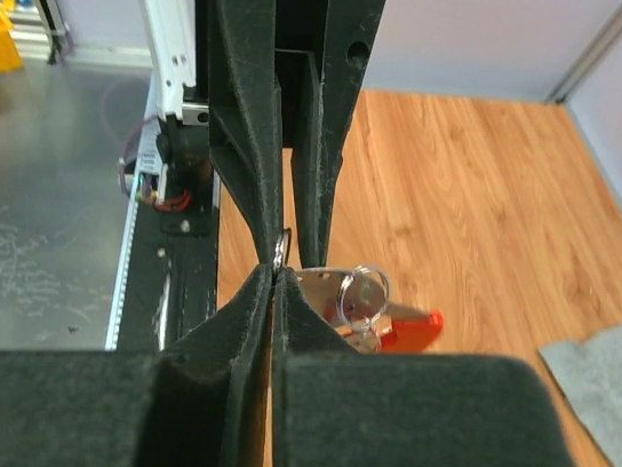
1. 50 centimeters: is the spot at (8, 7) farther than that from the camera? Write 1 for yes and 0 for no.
1
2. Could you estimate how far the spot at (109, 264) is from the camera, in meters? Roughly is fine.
Approx. 0.58 meters.
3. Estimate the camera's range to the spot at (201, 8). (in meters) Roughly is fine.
Approx. 0.17 meters.
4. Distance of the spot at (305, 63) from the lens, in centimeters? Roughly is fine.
Approx. 17 centimeters.
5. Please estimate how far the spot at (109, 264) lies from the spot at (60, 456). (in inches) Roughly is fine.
Approx. 24 inches.
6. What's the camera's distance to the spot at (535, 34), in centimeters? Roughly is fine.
Approx. 86 centimeters.
